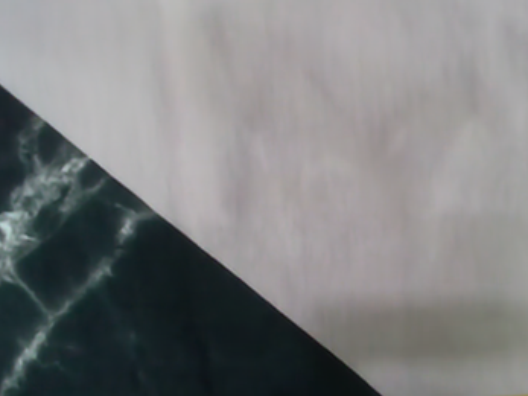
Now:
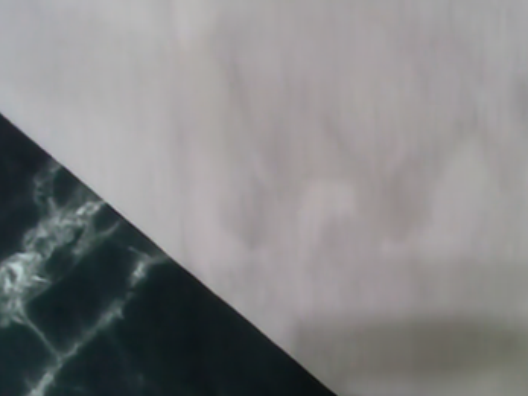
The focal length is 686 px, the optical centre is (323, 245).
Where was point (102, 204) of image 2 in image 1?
[87, 161]
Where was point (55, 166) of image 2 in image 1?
[39, 123]
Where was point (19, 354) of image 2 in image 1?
[10, 313]
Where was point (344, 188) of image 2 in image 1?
[331, 139]
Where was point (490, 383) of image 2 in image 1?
[483, 335]
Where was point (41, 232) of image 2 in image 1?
[28, 190]
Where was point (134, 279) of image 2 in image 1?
[122, 236]
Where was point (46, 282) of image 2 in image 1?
[34, 241]
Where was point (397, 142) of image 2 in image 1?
[384, 91]
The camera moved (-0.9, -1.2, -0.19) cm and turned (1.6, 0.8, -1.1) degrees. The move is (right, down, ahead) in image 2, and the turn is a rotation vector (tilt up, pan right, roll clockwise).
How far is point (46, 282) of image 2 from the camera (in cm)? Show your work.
Same point in image 1: (34, 241)
Lens distortion: small
With the camera's turn undone = (34, 241) rotated by (-1.6, -0.8, 1.1) degrees = (23, 255)
Shift in y = 255 − 282 = -27 px
Pixels from centre = 255 − 245 = 10 px
Depth = (focal length × move down − pixels from centre × move ahead) ÷ shift = (686 × (-1.2) − 10 × (-0.19)) ÷ (-27) = (-823.2 − (-1.9)) ÷ (-27) = -821.3 ÷ (-27) = 30.4 cm
